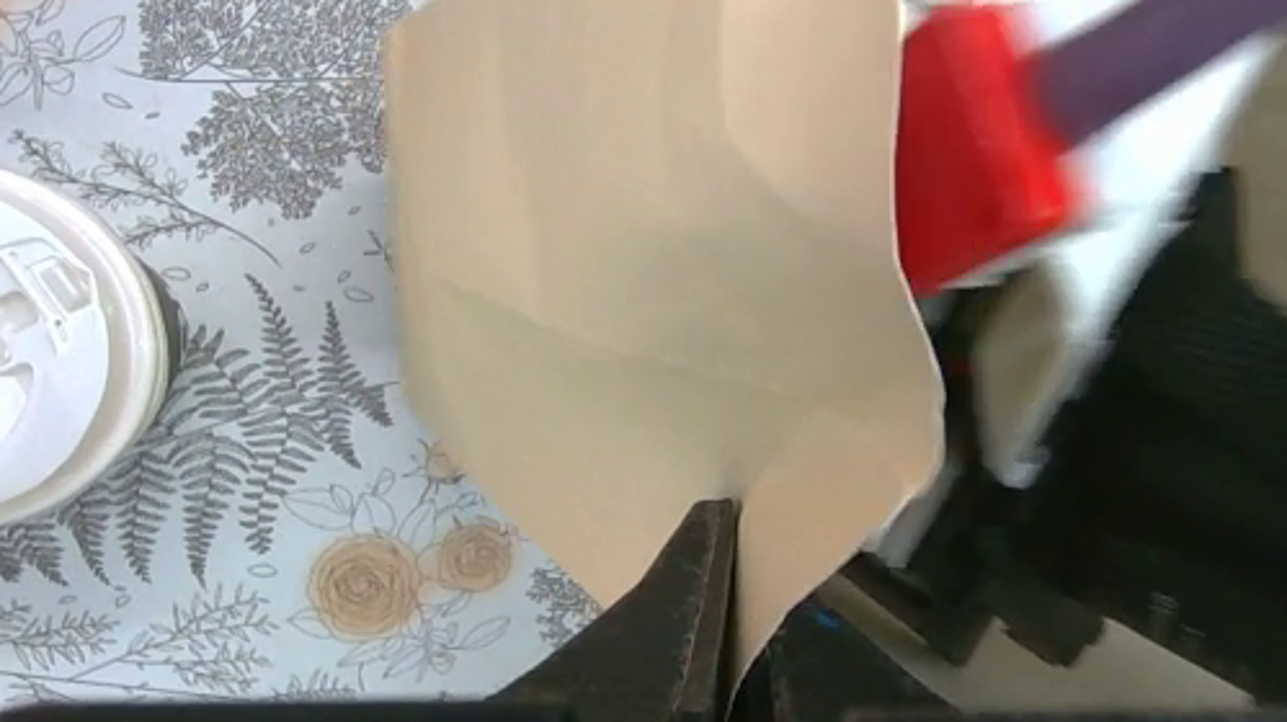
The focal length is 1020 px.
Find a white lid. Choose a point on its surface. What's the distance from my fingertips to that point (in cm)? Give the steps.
Where the fingertips would meet: pixel (736, 534), depth ~ 14.9 cm
White lid: pixel (52, 323), depth ~ 23.6 cm
Ahead = object depth - fingertip depth = 23.6 - 14.9 = 8.7 cm
Right of the fingertips ~ -16.2 cm
Down from the fingertips ~ -3.9 cm
Distance = sqrt(ahead**2 + right**2 + down**2) = sqrt(8.7**2 + (-16.2)**2 + (-3.9)**2) = 18.8 cm
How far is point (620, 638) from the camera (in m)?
0.09
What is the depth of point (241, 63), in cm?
34.7
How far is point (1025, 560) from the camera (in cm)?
15.0
